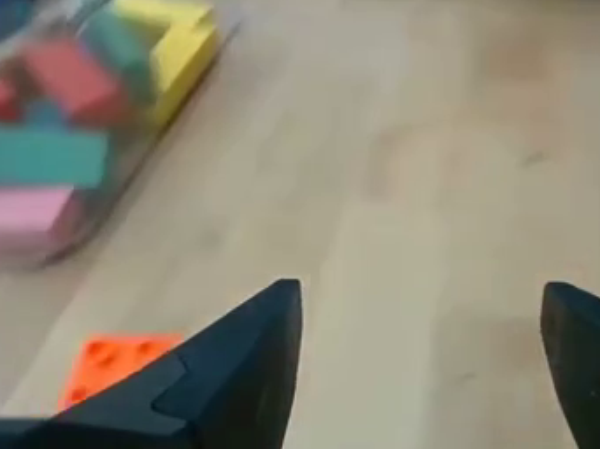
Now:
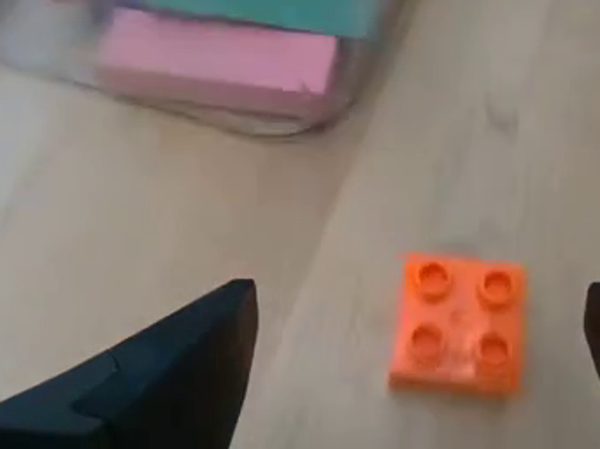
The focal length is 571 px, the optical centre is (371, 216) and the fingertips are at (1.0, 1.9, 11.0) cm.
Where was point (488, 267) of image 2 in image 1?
[143, 339]
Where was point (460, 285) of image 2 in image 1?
[122, 355]
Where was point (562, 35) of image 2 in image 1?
[269, 172]
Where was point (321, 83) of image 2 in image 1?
[53, 221]
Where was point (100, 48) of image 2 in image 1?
out of view
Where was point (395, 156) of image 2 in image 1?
[118, 272]
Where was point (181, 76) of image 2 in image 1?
out of view
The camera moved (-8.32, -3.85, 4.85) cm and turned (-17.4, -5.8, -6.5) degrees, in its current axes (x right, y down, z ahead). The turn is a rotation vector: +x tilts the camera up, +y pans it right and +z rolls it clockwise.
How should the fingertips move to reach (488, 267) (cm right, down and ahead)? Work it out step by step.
Match in image 1: (143, 339)
Lens distortion: small
Without the rotation = (143, 339) rotated by (17.4, 5.8, 6.5) degrees = (208, 140)
Shift in x = 208 - 488 = -280 px
Pixels from centre = 208 - 371 = -163 px
Depth = (focal length * move right - pixels from centre * move ahead) / shift = (571 * (-8.32) - (-163) * 4.85) / (-280) = (-4750.72 - (-790.55)) / (-280) = -3960.17 / (-280) = 14.1 cm
Right of the camera = (x - centre x) * depth / focal length = (488 - 371) * 14.1 / 571 = 2.9 cm
Down from the camera = (y - centre y) * depth / focal length = (267 - 216) * 14.1 / 571 = 1.3 cm
From the fingertips = (right, down, depth) - fingertips = (2.9, 1.3, 14.1) - (1.0, 1.9, 11.0) = (1.9, -0.6, 3.1) cm
Between the fingers? no
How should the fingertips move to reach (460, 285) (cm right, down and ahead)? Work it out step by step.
Match in image 1: (122, 355)
Lens distortion: small
Without the rotation = (122, 355) rotated by (17.4, 5.8, 6.5) degrees = (189, 153)
Shift in x = 189 - 460 = -271 px
Pixels from centre = 189 - 371 = -182 px
Depth = (focal length * move right - pixels from centre * move ahead) / shift = (571 * (-8.32) - (-182) * 4.85) / (-271) = (-4750.72 - (-882.7)) / (-271) = -3868.02 / (-271) = 14.3 cm
Right of the camera = (x - centre x) * depth / focal length = (460 - 371) * 14.3 / 571 = 2.2 cm
Down from the camera = (y - centre y) * depth / focal length = (285 - 216) * 14.3 / 571 = 1.7 cm
From the fingertips = (right, down, depth) - fingertips = (2.2, 1.7, 14.3) - (1.0, 1.9, 11.0) = (1.2, -0.2, 3.3) cm
Between the fingers? no
